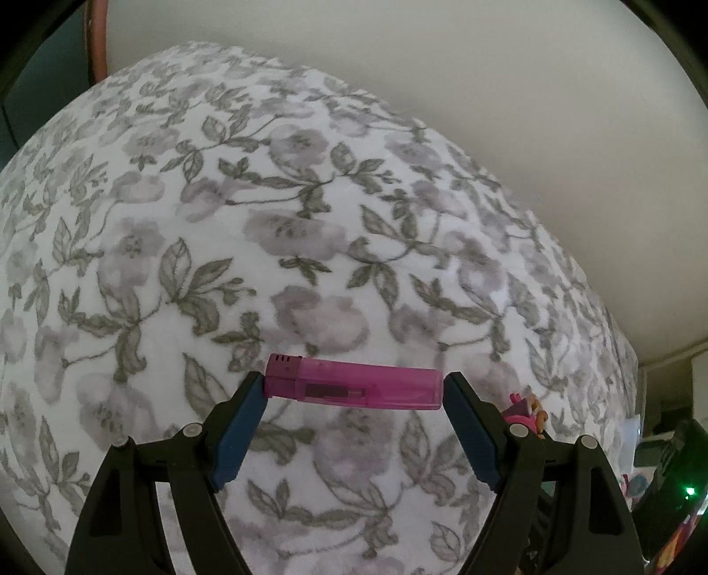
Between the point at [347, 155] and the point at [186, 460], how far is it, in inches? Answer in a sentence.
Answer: The distance of the point at [186, 460] from the point at [347, 155] is about 11.0 in.
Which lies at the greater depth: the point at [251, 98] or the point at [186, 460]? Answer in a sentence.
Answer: Of the point at [251, 98] and the point at [186, 460], the one with the larger depth is the point at [251, 98].
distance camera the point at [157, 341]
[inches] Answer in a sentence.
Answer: The point at [157, 341] has a depth from the camera of 5.7 in.
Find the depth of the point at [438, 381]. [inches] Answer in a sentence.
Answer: Relative to the camera, the point at [438, 381] sits at a depth of 4.4 in.
